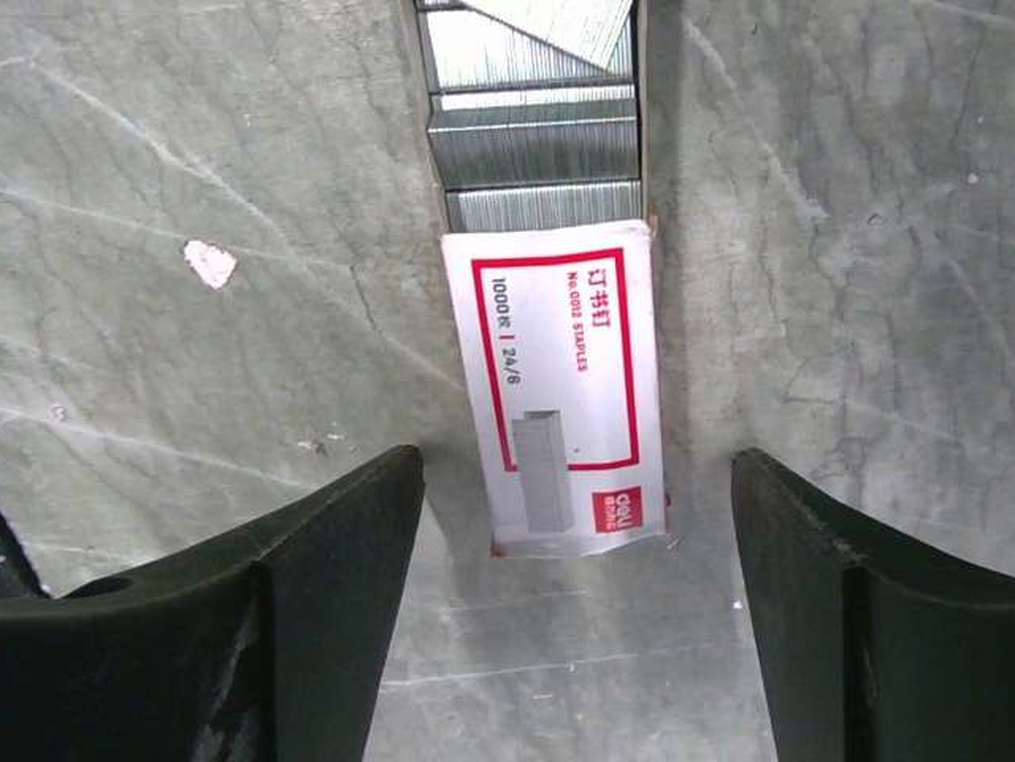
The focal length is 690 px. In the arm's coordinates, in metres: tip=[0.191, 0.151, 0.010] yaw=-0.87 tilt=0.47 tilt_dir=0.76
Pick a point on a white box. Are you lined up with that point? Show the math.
White box: at (568, 389)
Going straight down, the gripper lands at: (575, 464)
Gap right in the picture: about 0.001 m
Gap up in the picture: about 0.024 m
Picture right, in the arm's axes = (cos(yaw), sin(yaw)) = (cos(-0.87), sin(-0.87)) = (0.645, -0.764)
Picture up, in the arm's axes = (-sin(yaw), cos(yaw)) = (0.764, 0.645)
Move = gap right * picture right + gap up * picture up = 0.001 * (0.645, -0.764) + 0.024 * (0.764, 0.645) = (0.019, 0.015) m
Target = tip + move = (0.191, 0.151) + (0.019, 0.015) = (0.210, 0.166) m
Distance to move = sqrt(0.019^2 + 0.015^2) = 0.024 m
Lined up (within 0.02 m)? 0.024 >= 0.02, so no
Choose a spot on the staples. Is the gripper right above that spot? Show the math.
Staples: at (536, 143)
Going straight down, the gripper lands at: (575, 464)
Gap right in the picture: about -0.004 m
Gap up in the picture: about 0.066 m
Picture right, in the arm's axes = (cos(yaw), sin(yaw)) = (cos(-0.87), sin(-0.87)) = (0.645, -0.764)
Picture up, in the arm's axes = (-sin(yaw), cos(yaw)) = (0.764, 0.645)
Move = gap right * picture right + gap up * picture up = -0.004 * (0.645, -0.764) + 0.066 * (0.764, 0.645) = (0.048, 0.046) m
Target = tip + move = (0.191, 0.151) + (0.048, 0.046) = (0.239, 0.197) m
Distance to move = sqrt(0.048^2 + 0.046^2) = 0.066 m
Lined up (within 0.02 m)? 0.066 >= 0.02, so no
